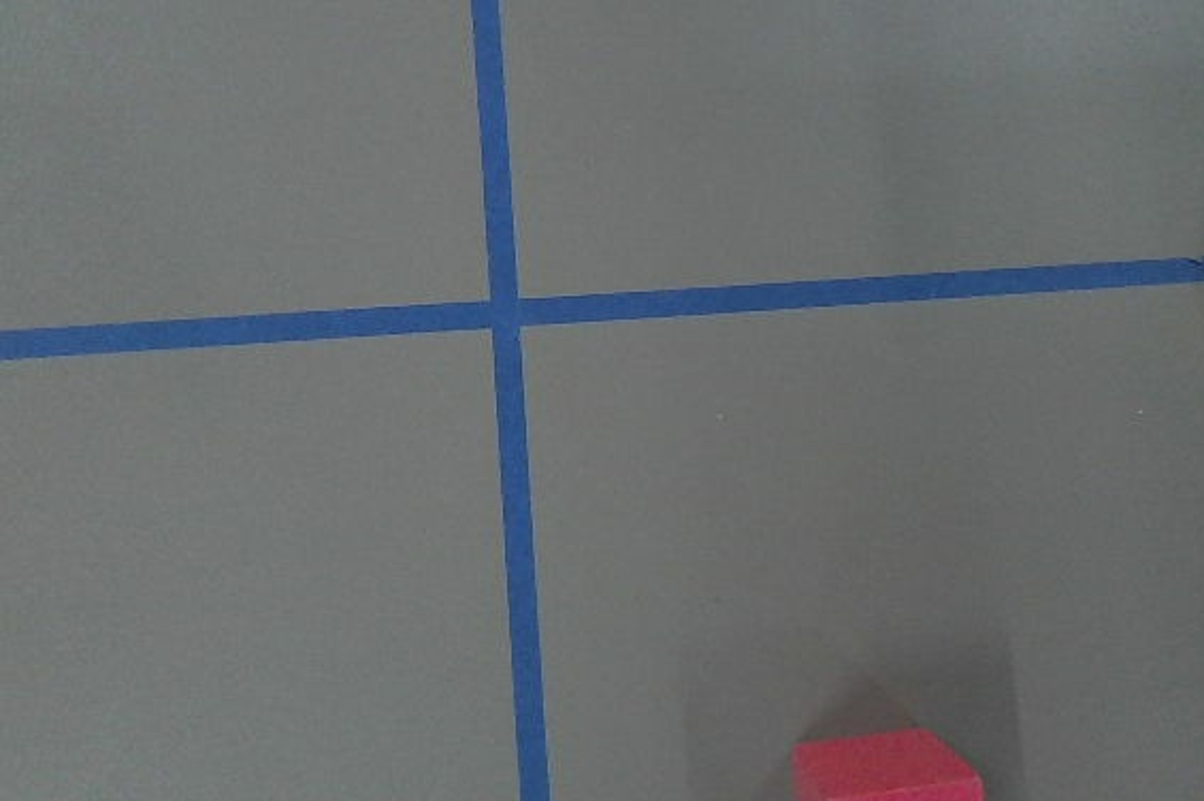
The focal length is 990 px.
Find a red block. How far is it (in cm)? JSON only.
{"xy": [891, 782], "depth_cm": 31.3}
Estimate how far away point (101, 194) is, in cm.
34.2
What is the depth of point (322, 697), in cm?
33.8
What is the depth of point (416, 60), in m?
0.358
